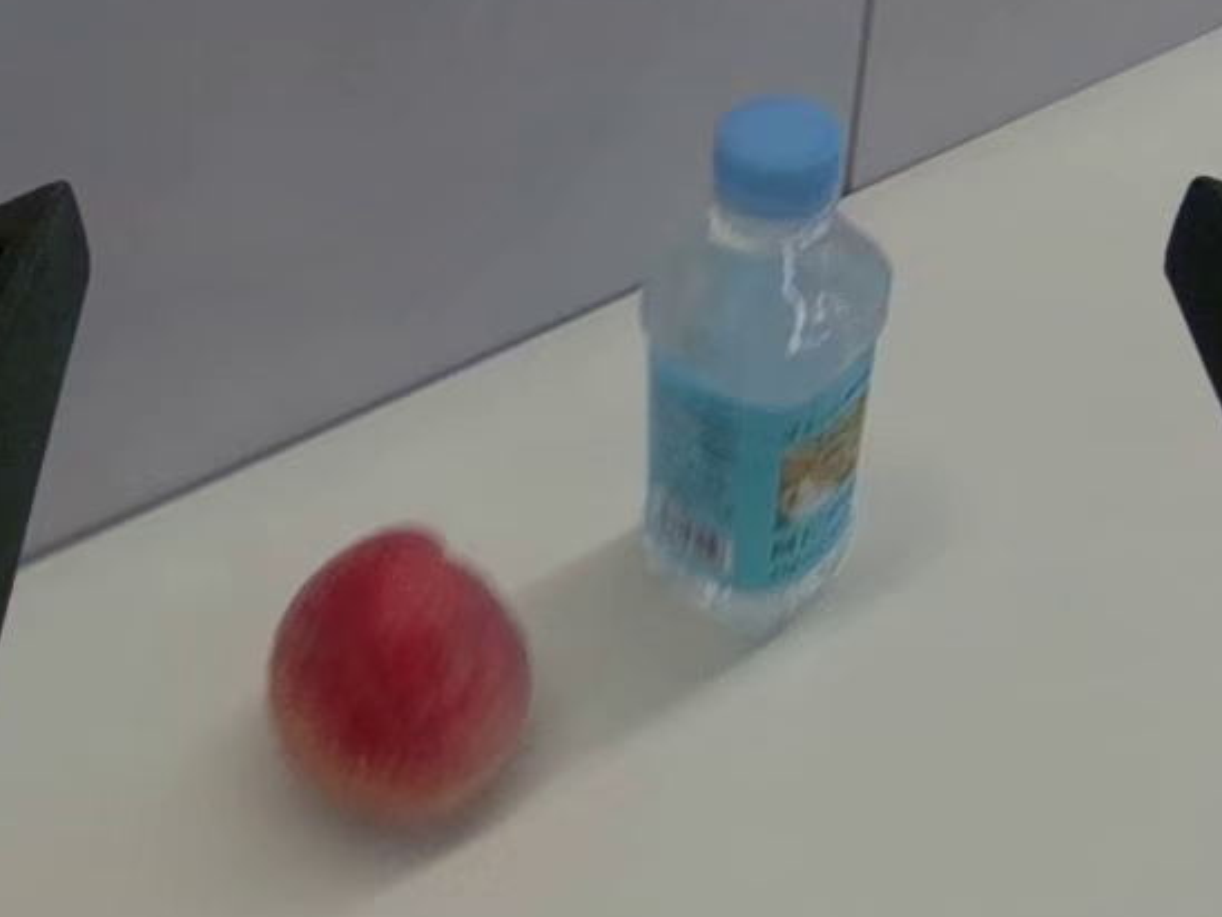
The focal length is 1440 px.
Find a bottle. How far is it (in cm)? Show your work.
Position in the image: (759, 309)
Edge pixels: (649, 344), (869, 379)
Size in pixels = √((869 - 649)² + (379 - 344)²) = 223 px
Actual size ≈ 6.0 cm
Distance from the camera = focal length · actual size / size in pixels = 1440 · 6.0 / 223 = 38.7 cm
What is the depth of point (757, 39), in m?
0.534
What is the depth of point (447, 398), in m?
0.546
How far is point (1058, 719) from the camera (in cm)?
43.1
